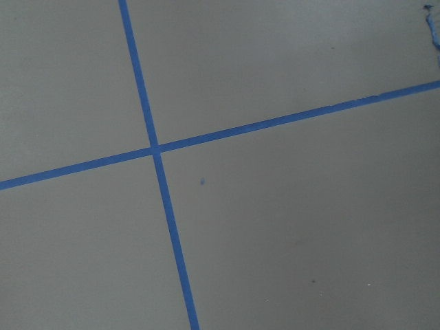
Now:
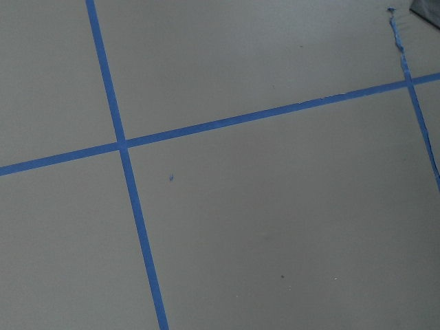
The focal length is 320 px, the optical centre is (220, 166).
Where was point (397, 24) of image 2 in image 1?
[434, 21]
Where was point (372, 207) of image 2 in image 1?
[407, 212]
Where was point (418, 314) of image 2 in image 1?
out of view
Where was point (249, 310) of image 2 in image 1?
[280, 314]
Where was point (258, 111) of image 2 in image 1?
[288, 114]
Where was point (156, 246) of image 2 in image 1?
[188, 249]
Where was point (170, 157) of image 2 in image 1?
[201, 161]
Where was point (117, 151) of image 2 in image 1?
[151, 156]
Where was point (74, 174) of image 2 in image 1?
[110, 179]
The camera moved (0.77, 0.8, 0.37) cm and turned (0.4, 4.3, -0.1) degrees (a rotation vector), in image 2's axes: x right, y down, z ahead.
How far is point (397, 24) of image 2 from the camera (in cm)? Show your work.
In image 1: (434, 21)
Lens distortion: small
Without the rotation = (434, 21) rotated by (-0.4, -4.3, 0.1) degrees = (401, 30)
Parallax in y = 30 − 24 = 6 px, too small to triangulate
Depth by eye ≈ 45.9 cm
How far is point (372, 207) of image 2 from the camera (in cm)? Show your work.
In image 1: (407, 212)
Lens distortion: small
Without the rotation = (407, 212) rotated by (-0.4, -4.3, 0.1) degrees = (376, 213)
Parallax in y = 213 − 207 = 6 px, too small to triangulate
Depth by eye ≈ 42.5 cm
